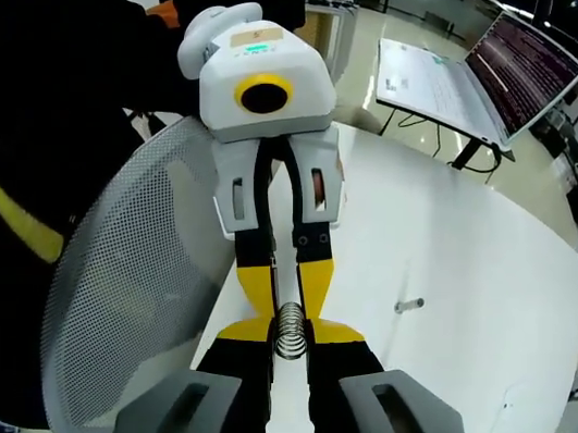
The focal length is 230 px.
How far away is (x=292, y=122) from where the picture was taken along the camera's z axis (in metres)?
0.124

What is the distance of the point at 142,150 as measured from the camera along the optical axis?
0.607 feet

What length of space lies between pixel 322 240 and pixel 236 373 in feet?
0.288

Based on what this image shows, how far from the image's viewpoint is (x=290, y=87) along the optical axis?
95 mm

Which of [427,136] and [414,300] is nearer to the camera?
[414,300]

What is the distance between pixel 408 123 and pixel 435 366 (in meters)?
1.915

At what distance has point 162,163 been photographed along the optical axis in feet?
0.679

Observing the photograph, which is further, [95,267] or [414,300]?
[414,300]

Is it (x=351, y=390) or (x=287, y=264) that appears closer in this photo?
(x=351, y=390)

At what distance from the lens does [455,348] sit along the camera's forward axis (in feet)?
0.793

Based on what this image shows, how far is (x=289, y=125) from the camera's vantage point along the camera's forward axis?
0.417 feet

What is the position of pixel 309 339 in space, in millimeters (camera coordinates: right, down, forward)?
(9, 52, 86)

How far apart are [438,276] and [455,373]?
0.169 metres

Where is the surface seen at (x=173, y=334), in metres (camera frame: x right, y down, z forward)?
(-0.157, 0.160, 0.256)

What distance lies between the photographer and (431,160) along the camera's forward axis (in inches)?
16.26

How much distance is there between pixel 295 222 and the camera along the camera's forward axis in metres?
0.137

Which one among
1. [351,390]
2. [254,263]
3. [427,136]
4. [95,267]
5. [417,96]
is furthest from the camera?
[427,136]

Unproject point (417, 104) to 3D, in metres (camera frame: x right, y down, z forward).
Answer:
(0.196, -0.171, 0.283)

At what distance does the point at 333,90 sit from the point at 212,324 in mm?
285

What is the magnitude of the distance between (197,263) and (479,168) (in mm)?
2012

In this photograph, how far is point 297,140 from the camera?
0.140m

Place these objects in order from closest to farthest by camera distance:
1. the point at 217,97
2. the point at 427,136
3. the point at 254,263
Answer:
the point at 217,97 → the point at 254,263 → the point at 427,136

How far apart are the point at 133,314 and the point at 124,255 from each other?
2.92 inches
